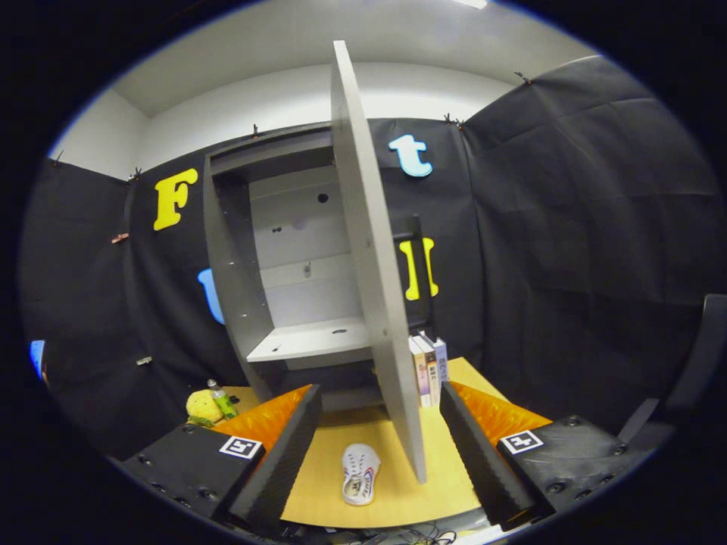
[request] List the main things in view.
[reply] An open grey cabinet, a white shoe, some books, a yellow object beside a small bottle, colourful letters on black curtains, and the gripper's fingers.
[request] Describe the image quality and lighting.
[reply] Brightly lit, with fisheye distortion and dark corners
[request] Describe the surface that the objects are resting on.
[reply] A light wooden tabletop
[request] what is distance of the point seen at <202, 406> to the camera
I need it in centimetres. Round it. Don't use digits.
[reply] Sixty-one centimetres
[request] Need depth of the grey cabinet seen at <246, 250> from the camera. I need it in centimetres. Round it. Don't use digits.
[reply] Seventy-four centimetres
